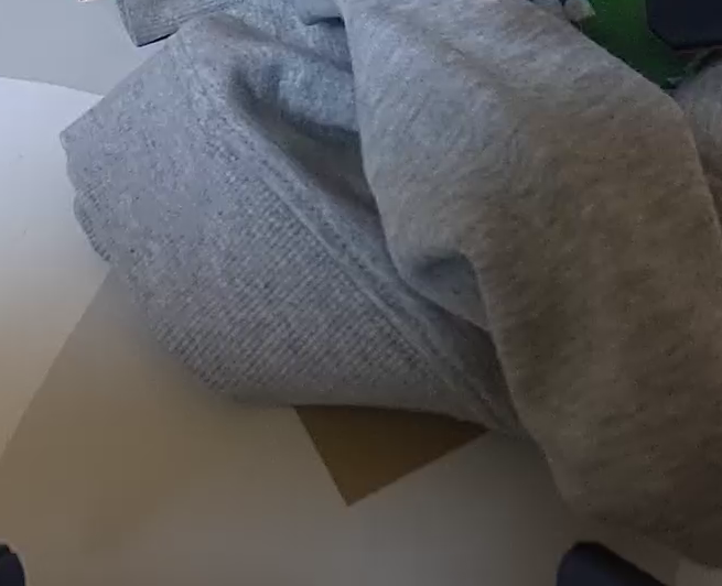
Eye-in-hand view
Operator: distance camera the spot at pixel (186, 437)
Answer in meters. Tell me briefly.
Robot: Somewhere near 0.203 m.
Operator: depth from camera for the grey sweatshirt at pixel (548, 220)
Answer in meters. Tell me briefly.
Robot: 0.142 m or so.
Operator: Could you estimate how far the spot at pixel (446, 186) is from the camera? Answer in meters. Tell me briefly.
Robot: About 0.149 m from the camera.
